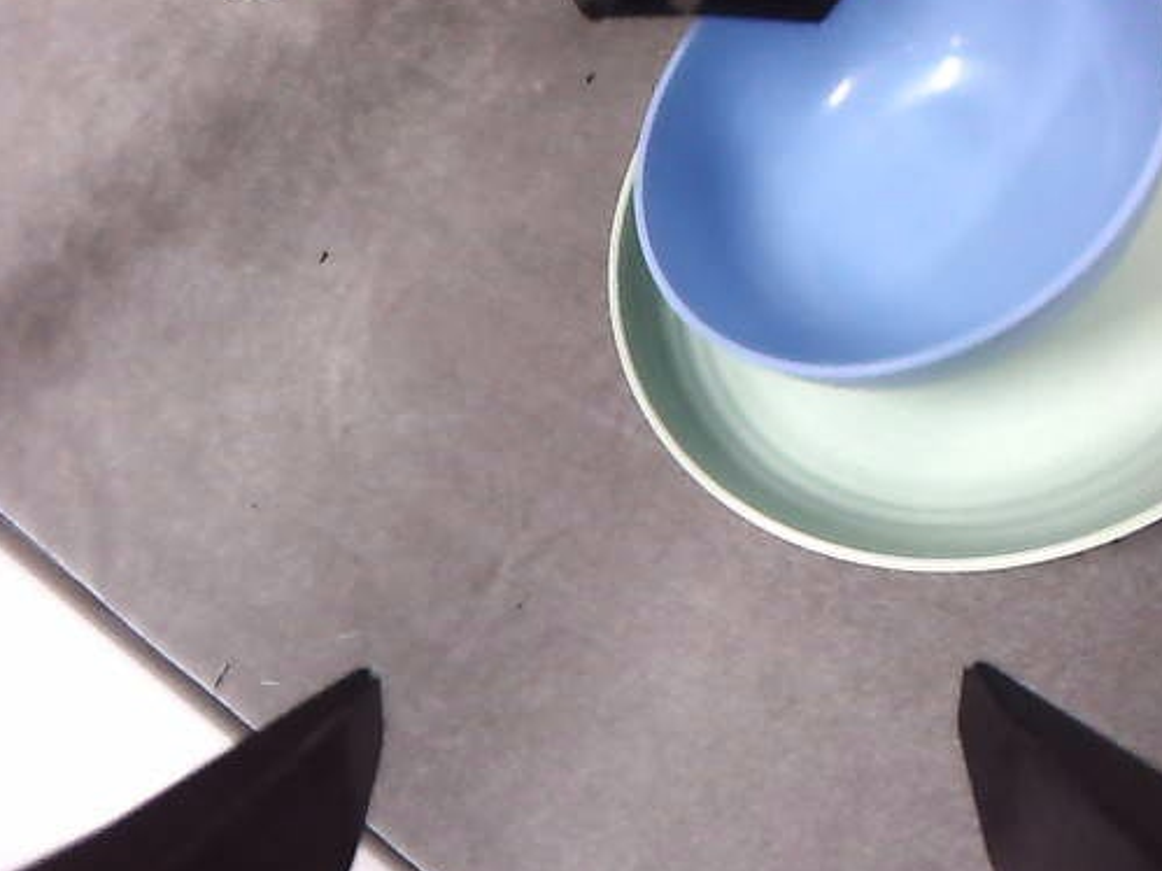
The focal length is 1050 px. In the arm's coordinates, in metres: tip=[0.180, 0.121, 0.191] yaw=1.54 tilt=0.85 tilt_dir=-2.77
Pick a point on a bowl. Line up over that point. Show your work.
Bowl: at (907, 126)
Going straight down, the gripper lands at: (939, 802)
Gap right in the image ≈ 0.013 m (measured in the arm's xy plane; from this camera angle, the point appears left of the landing spot)
Gap up in the image ≈ 0.184 m
Image right, in the arm's axes = (cos(yaw), sin(yaw)) = (cos(1.54), sin(1.54)) = (0.031, 1.000)
Image up, in the arm's axes = (-sin(yaw), cos(yaw)) = (-1.000, 0.031)
Move = gap right × image right + gap up × image up = 0.013 × (0.031, 1.000) + 0.184 × (-1.000, 0.031) = (-0.184, 0.019) m
New position = tip + move = (0.180, 0.121) + (-0.184, 0.019) = (-0.004, 0.140) m
Distance to move = √((-0.184)² + 0.019²) = 0.185 m
Lined up to begin with (within 0.02 m)? 0.185 ≥ 0.02, so no
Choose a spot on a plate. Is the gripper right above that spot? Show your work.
Plate: at (1144, 406)
Going straight down, the gripper lands at: (939, 802)
Gap right in the image ≈ 0.063 m
Gap up in the image ≈ 0.098 m
Image right, in the arm's axes = (cos(yaw), sin(yaw)) = (cos(1.54), sin(1.54)) = (0.031, 1.000)
Image up, in the arm's axes = (-sin(yaw), cos(yaw)) = (-1.000, 0.031)
Move = gap right × image right + gap up × image up = 0.063 × (0.031, 1.000) + 0.098 × (-1.000, 0.031) = (-0.096, 0.066) m
New position = tip + move = (0.180, 0.121) + (-0.096, 0.066) = (0.084, 0.187) m
Distance to move = √((-0.096)² + 0.066²) = 0.116 m
Lined up (within 0.02 m)? 0.116 ≥ 0.02, so no
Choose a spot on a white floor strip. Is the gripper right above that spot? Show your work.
White floor strip: at (47, 688)
Going straight down, the gripper lands at: (939, 802)
Gap right in the image ≈ -0.314 m
Gap up in the image ≈ 0.044 m
Image right, in the arm's axes = (cos(yaw), sin(yaw)) = (cos(1.54), sin(1.54)) = (0.031, 1.000)
Image up, in the arm's axes = (-sin(yaw), cos(yaw)) = (-1.000, 0.031)
Move = gap right × image right + gap up × image up = -0.314 × (0.031, 1.000) + 0.044 × (-1.000, 0.031) = (-0.054, -0.313) m
New position = tip + move = (0.180, 0.121) + (-0.054, -0.313) = (0.126, -0.192) m
Distance to move = √((-0.054)² + (-0.313)²) = 0.318 m
Lined up (within 0.02 m)? 0.318 ≥ 0.02, so no
